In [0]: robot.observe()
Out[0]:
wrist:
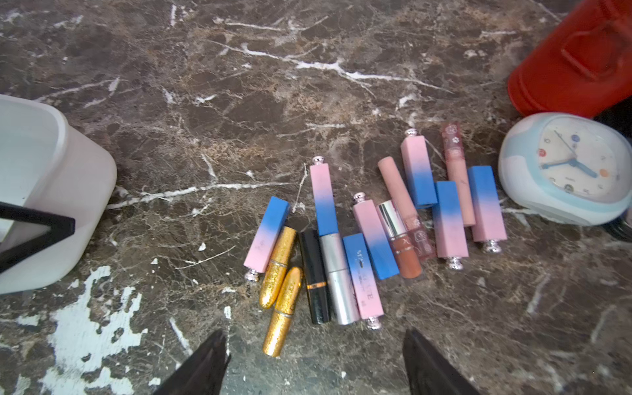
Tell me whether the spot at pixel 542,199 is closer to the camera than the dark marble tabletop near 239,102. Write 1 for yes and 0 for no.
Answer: 1
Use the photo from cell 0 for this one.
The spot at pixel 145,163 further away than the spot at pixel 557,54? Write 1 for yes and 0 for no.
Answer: 1
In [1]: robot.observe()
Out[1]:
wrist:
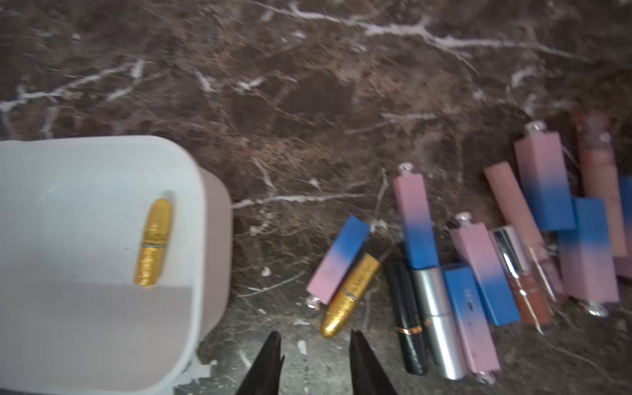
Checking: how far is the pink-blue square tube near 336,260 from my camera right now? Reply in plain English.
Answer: Its depth is about 181 millimetres.
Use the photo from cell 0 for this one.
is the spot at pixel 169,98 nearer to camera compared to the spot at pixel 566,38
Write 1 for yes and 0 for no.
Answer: 0
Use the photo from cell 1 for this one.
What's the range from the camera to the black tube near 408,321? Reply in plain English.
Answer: Roughly 171 millimetres from the viewpoint.
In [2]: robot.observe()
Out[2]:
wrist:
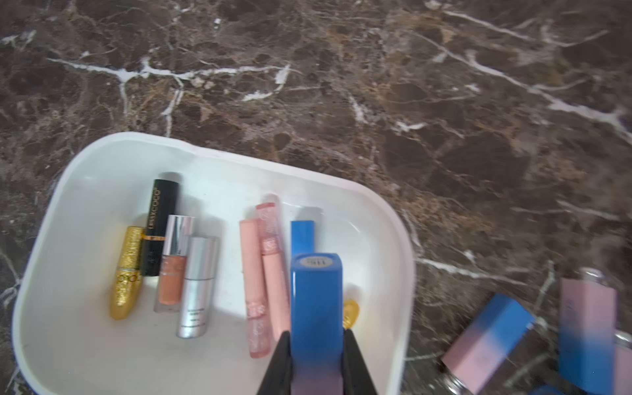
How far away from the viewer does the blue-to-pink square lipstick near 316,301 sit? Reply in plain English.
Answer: The depth is 79 millimetres.
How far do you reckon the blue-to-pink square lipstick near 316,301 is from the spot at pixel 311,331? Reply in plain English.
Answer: Just about 10 millimetres.
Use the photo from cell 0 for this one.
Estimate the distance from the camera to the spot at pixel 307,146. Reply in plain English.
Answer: Around 262 millimetres.
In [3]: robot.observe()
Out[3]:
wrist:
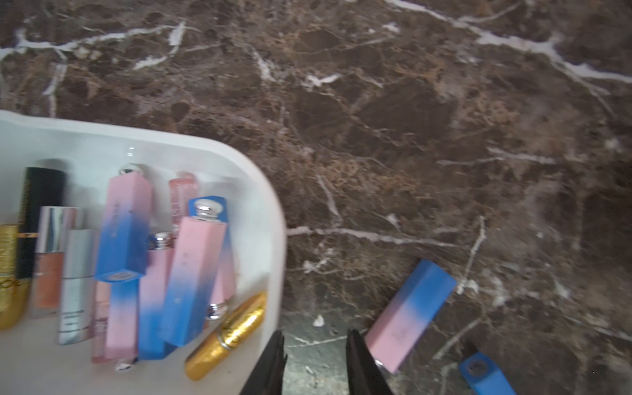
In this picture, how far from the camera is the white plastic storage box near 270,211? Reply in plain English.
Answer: The camera is 107 millimetres from the white plastic storage box near 270,211.
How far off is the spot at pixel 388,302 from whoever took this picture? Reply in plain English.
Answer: That's 163 millimetres.
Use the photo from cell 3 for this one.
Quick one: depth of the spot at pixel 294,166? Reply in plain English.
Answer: That's 176 millimetres.
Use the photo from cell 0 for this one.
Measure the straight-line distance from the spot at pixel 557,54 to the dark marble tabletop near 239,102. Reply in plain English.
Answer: Approximately 333 millimetres.
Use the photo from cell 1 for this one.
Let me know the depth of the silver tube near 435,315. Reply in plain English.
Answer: Approximately 167 millimetres.
